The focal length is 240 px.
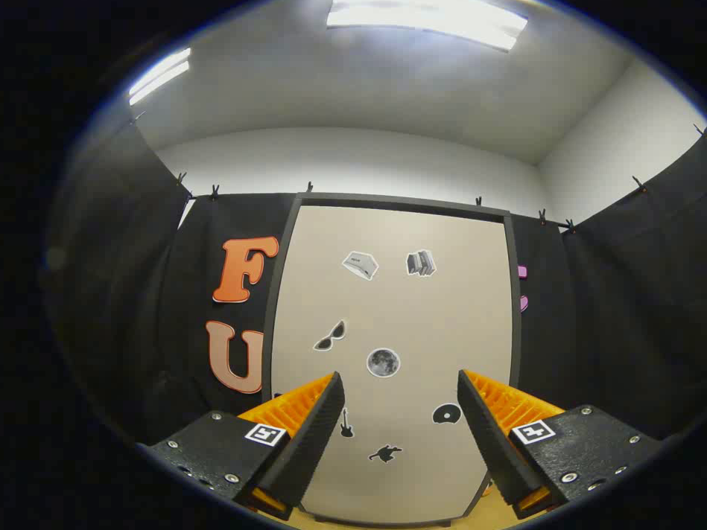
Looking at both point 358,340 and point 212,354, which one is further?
point 212,354

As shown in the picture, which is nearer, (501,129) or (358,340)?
(358,340)

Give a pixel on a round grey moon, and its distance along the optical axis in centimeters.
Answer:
[383, 362], 25.5 centimeters

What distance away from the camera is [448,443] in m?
0.207

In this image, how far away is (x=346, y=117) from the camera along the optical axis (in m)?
1.413

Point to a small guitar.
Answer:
(345, 426)

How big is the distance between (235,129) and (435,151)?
1.599m

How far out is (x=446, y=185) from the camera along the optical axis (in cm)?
129.8

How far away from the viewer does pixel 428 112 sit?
1245 mm

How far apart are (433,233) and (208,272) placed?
0.836 metres

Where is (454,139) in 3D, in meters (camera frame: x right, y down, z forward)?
(0.668, -1.052, 1.425)

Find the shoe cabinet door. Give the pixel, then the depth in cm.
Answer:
(397, 292), 28.1 cm

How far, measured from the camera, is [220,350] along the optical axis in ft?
2.389

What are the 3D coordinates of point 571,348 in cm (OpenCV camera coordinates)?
(84.0, 38.6, 61.8)

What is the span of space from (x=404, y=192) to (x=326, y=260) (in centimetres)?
112.2

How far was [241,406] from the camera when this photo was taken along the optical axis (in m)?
0.668

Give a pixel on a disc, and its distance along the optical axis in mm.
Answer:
(445, 413), 223 mm

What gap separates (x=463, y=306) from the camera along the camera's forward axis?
267mm

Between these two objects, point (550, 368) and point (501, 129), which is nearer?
point (550, 368)

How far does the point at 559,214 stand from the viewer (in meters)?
1.135

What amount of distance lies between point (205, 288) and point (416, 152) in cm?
145.3

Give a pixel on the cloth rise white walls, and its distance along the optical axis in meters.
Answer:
[367, 160], 1.376 meters
